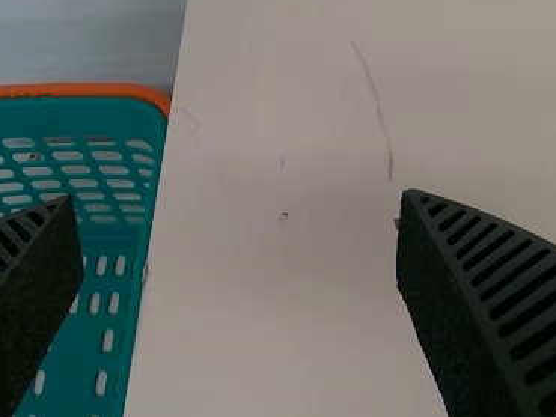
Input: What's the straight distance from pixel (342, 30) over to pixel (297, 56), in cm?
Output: Estimated: 3.4 cm.
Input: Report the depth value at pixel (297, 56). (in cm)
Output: Its depth is about 35.6 cm.
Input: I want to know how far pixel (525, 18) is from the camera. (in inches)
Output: About 14.0 in from the camera.
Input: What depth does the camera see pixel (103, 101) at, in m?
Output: 0.421 m from the camera.
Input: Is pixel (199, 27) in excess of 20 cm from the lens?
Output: yes
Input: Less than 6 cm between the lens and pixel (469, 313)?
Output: no
